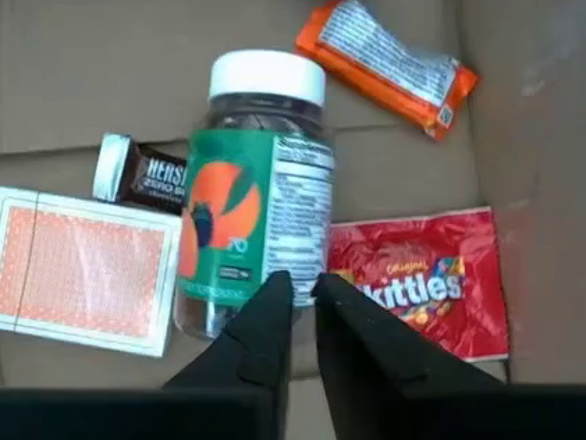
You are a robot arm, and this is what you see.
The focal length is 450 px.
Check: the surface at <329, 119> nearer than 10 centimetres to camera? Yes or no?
No

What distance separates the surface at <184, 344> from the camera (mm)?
216 millimetres

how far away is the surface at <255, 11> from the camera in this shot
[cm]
22.4 centimetres

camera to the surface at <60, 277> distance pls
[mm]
202 millimetres

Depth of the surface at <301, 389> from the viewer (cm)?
22.2 centimetres

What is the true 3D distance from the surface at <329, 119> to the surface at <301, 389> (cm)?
13.3 centimetres

